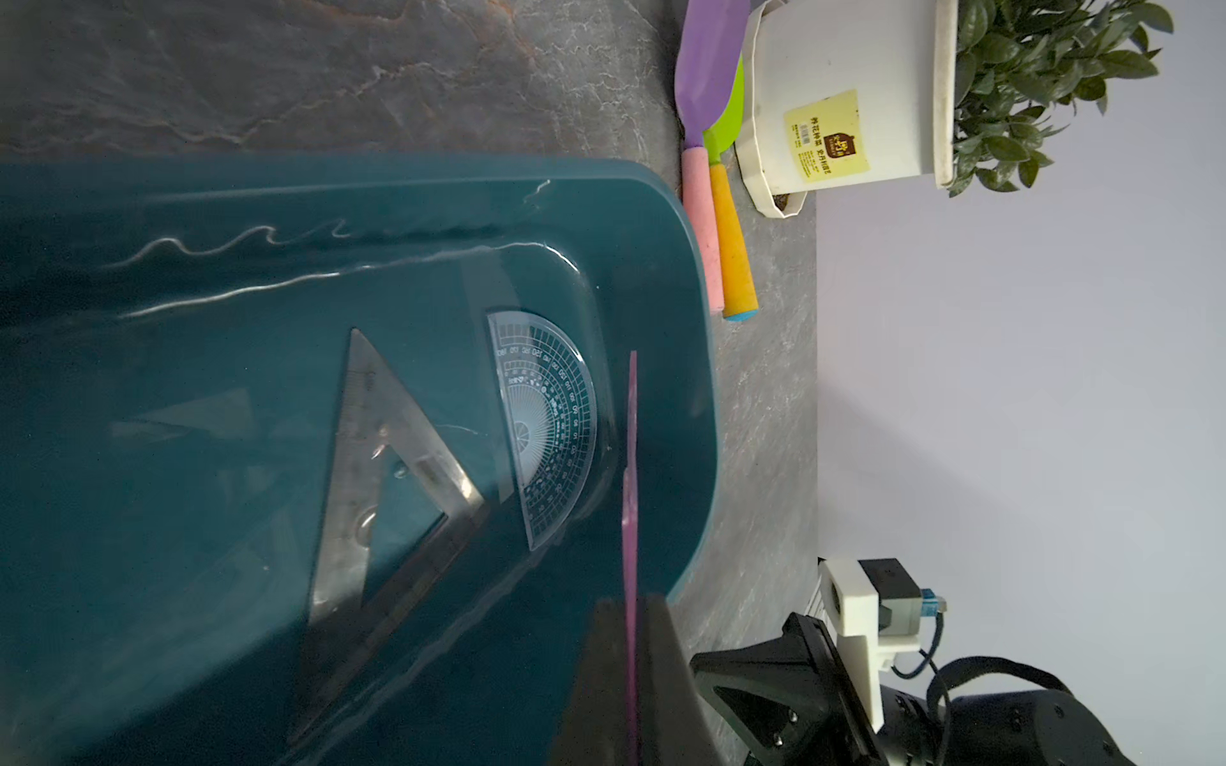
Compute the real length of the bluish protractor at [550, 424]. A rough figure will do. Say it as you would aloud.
Four inches
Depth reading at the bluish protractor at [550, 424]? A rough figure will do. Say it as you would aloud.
Eight inches
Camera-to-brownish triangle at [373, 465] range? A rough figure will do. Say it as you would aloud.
Six inches
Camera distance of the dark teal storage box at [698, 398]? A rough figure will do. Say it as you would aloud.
Eight inches
